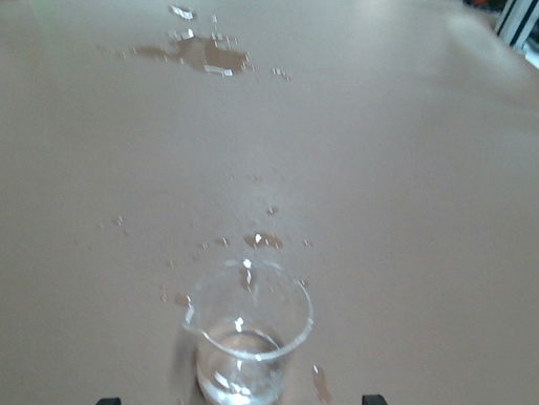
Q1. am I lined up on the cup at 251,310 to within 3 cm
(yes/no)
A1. yes

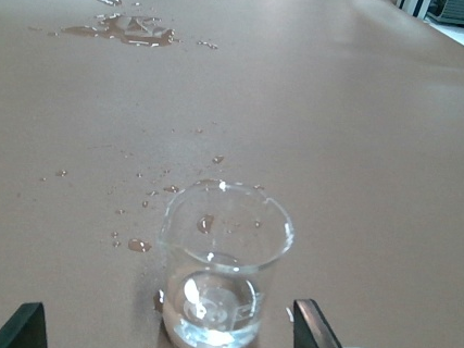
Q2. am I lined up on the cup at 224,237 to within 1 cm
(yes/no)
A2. no

